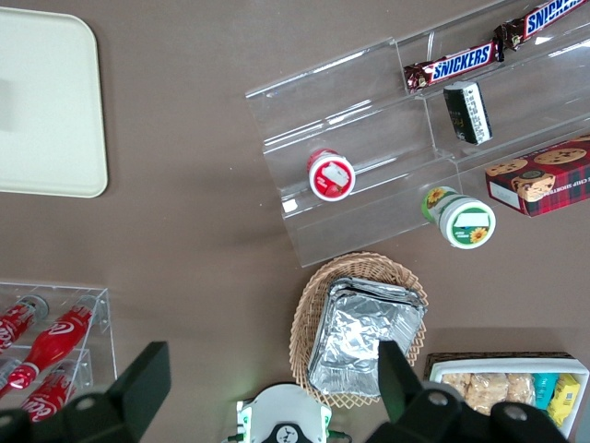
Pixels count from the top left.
What's the range from the camera to the spot at pixel (166, 260)?

62.8 centimeters

Depth of the spot at pixel (69, 279) from the viewer?

63.0 centimeters

what depth is the spot at pixel (294, 183) at

58.8 centimeters

i need the depth for the spot at pixel (366, 294)

57.6 centimeters

the depth at the spot at pixel (272, 383)?

70.7 centimeters

Along the viewing direction, how far away is the spot at pixel (330, 78)?

54.3 centimeters

